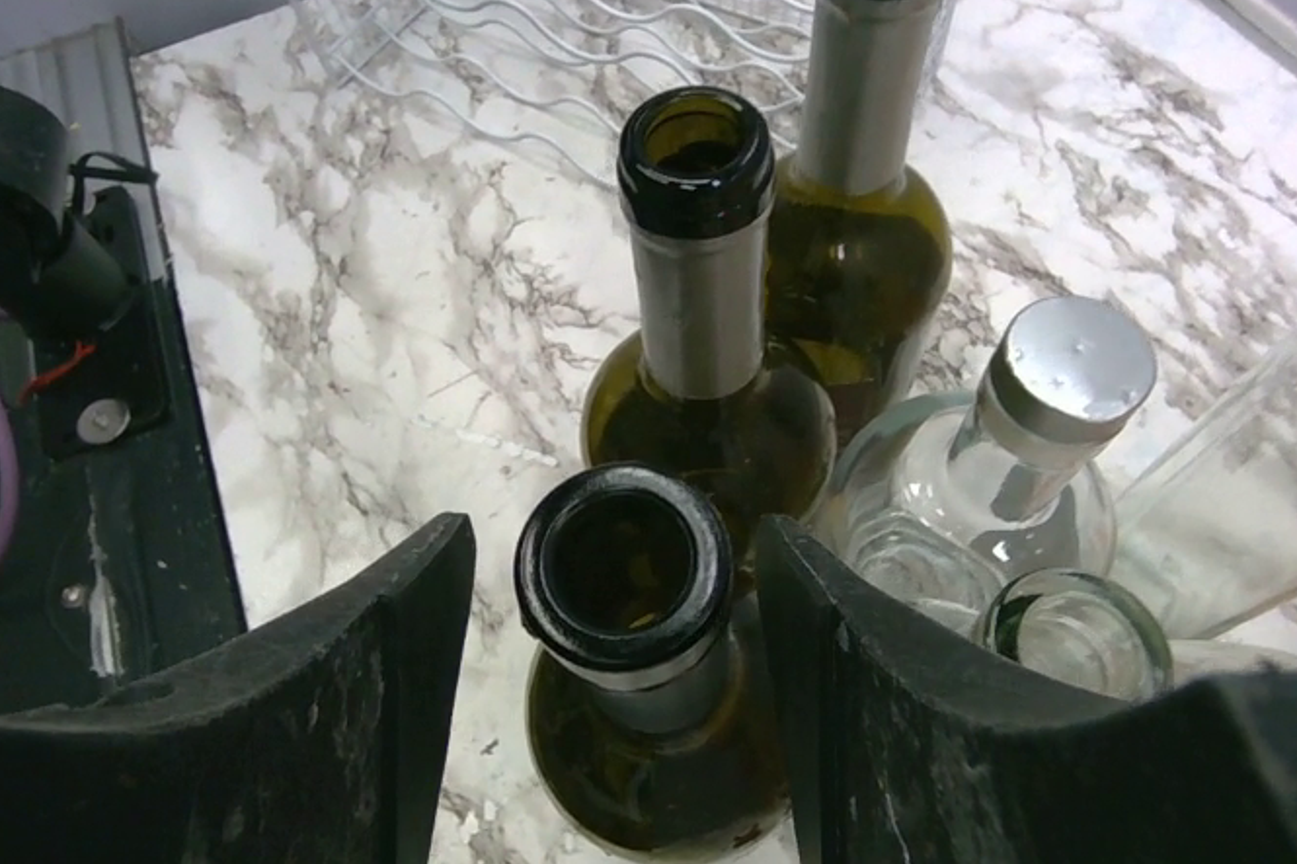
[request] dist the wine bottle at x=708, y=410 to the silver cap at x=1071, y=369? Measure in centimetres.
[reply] 8.3 centimetres
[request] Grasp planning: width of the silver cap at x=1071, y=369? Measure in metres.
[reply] 0.031 metres
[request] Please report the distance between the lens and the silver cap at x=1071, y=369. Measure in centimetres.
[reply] 18.6 centimetres
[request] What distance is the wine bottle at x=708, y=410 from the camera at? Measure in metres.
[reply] 0.211 metres
